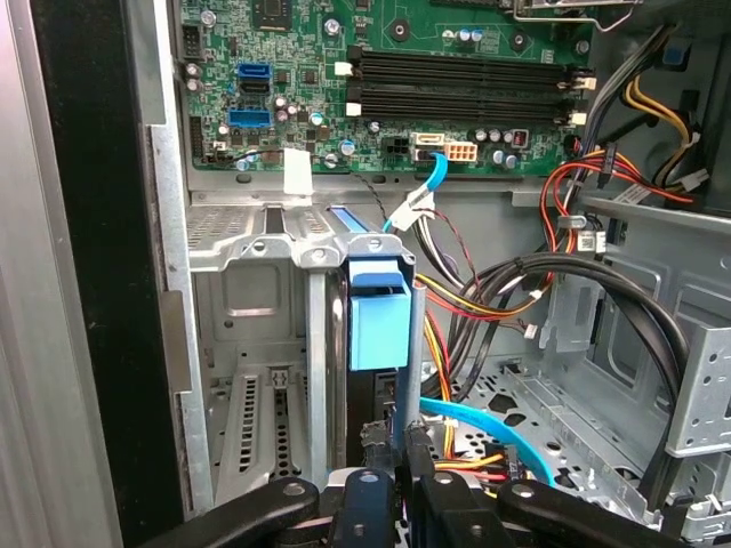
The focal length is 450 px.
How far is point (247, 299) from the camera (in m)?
0.303
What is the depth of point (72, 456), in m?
0.314
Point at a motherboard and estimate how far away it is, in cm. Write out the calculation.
Location: (371, 86)
Opposite edges: (184, 87), (589, 87)
Size in pixels = 589 - 184 = 405 px
Actual size ~ 23.6 cm
Distance = focal length * actual size / size in pixels = 450 * 23.6 / 405 = 26.2 cm
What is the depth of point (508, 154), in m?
0.291
